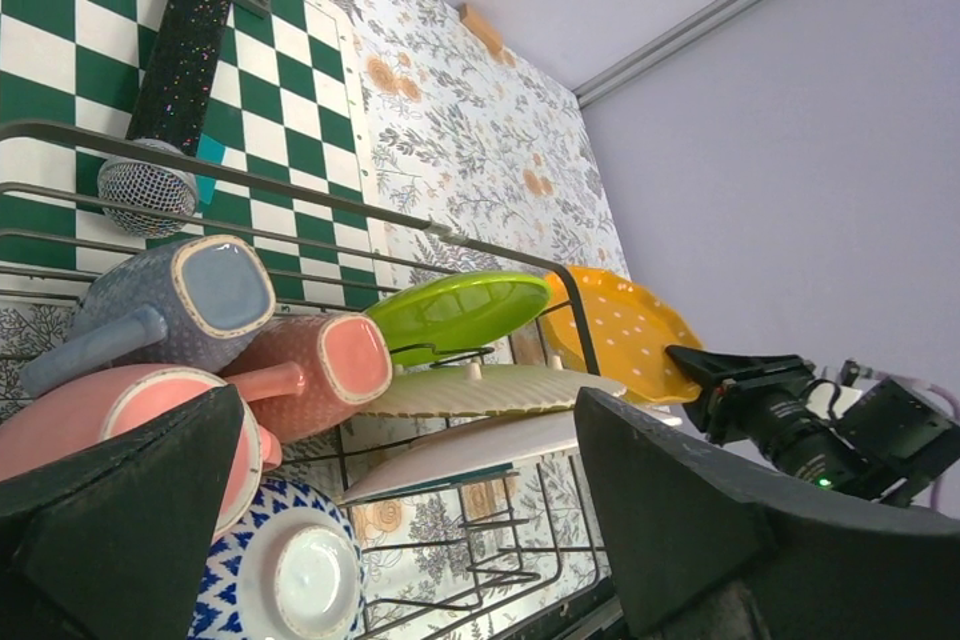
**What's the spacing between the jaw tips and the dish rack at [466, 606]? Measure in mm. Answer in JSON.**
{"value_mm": 331}

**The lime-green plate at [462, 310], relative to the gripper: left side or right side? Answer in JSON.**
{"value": "right"}

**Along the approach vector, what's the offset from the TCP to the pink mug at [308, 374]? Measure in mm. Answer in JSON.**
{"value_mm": 69}

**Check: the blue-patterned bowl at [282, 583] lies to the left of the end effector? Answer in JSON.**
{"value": true}

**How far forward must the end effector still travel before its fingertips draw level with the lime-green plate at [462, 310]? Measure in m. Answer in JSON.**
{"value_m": 0.153}

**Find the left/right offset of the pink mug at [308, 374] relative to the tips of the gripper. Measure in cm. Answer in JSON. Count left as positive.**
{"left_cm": 4.5}

